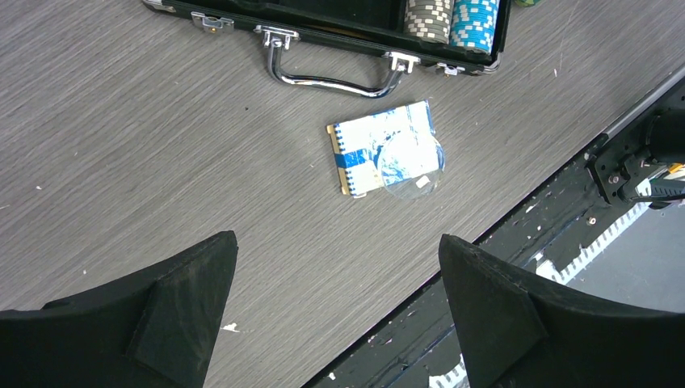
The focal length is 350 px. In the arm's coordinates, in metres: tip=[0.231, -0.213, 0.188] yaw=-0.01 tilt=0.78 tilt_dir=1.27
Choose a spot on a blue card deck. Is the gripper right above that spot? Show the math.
Blue card deck: at (384, 158)
Where the gripper would land: (284, 191)
Offset right in the picture ~ 0.084 m
Offset up in the picture ~ 0.029 m
Picture right, in the arm's axes = (cos(yaw), sin(yaw)) = (cos(-0.01), sin(-0.01)) = (1.000, -0.010)
Picture up, in the arm's axes = (-sin(yaw), cos(yaw)) = (0.010, 1.000)
Move = offset right * picture right + offset up * picture up = 0.084 * (1.000, -0.010) + 0.029 * (0.010, 1.000) = (0.084, 0.028) m
New position = tip + move = (0.231, -0.213) + (0.084, 0.028) = (0.315, -0.185) m
Distance to move = sqrt(0.084**2 + 0.028**2) = 0.089 m
Lined up (within 0.02 m)? 0.089 >= 0.02, so no
